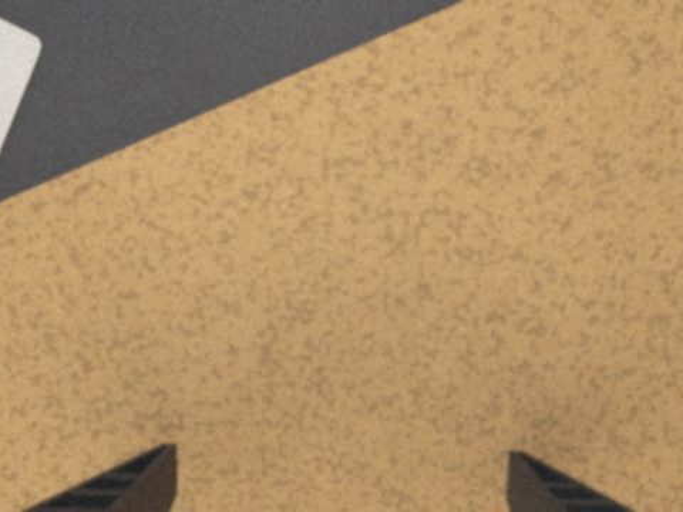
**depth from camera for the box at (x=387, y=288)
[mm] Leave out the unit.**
124

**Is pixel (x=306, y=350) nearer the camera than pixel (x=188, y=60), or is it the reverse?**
pixel (x=306, y=350)

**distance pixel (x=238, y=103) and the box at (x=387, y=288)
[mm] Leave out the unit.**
51

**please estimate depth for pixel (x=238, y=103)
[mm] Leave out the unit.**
121

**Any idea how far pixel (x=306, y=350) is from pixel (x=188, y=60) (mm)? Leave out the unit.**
103

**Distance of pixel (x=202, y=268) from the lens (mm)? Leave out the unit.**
126

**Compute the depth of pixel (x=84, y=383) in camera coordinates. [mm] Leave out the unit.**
130

